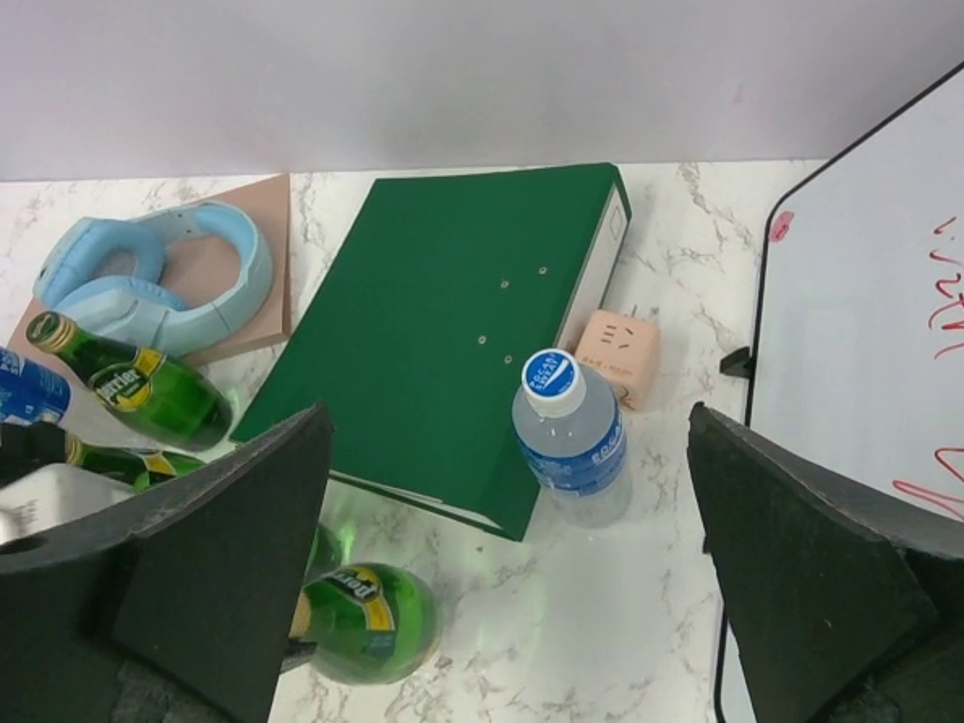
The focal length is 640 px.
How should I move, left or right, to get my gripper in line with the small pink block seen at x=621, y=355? right
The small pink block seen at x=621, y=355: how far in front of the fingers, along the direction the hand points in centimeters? 21.8 cm
